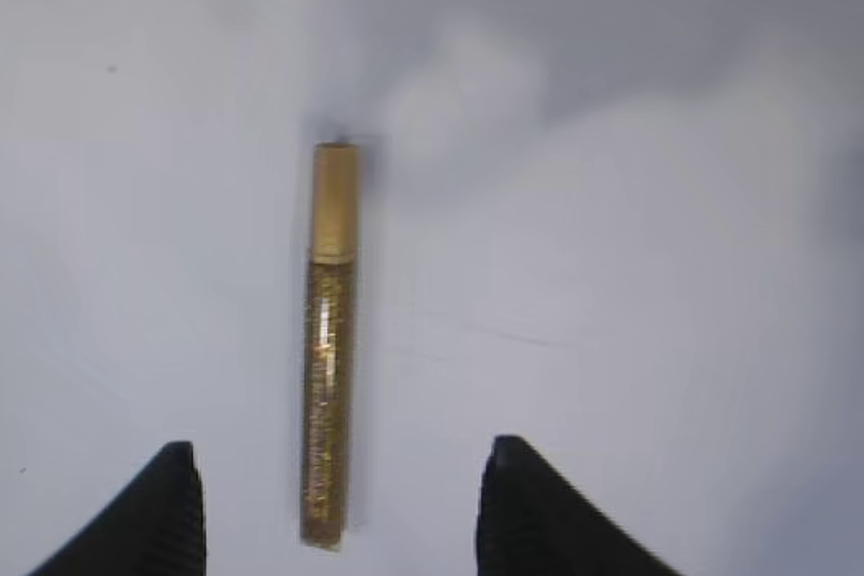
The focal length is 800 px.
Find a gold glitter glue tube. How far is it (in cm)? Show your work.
Pixel: (334, 208)
Endpoints: (305, 344), (352, 346)
Size in the image = sqrt((352 - 305)^2 + (346 - 344)^2) = 47 px
Actual size ≈ 1.4 cm
Depth = focal length * actual size / size in the image = 800 * 1.4 / 47 = 23.8 cm
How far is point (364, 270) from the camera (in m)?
0.236
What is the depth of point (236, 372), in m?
0.259
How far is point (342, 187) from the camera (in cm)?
22.0
